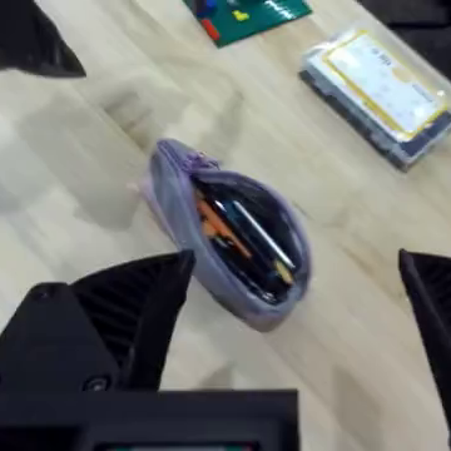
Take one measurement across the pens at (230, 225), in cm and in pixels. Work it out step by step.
True span ≈ 14.6 cm
Edge pixels: (193, 177), (282, 292)
Apparent span = √((282 − 193)² + (292 − 177)²) = 145 px
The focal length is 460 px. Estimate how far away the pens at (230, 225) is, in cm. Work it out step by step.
Depth = focal length × true span / apparent span = 460 × 14.6 / 145 = 46.3 cm
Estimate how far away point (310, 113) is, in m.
0.599
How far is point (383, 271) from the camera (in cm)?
52.8
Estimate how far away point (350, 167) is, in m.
0.577
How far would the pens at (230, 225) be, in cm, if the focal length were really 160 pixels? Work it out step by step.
Depth = focal length × true span / apparent span = 160 × 14.6 / 145 = 16.1 cm
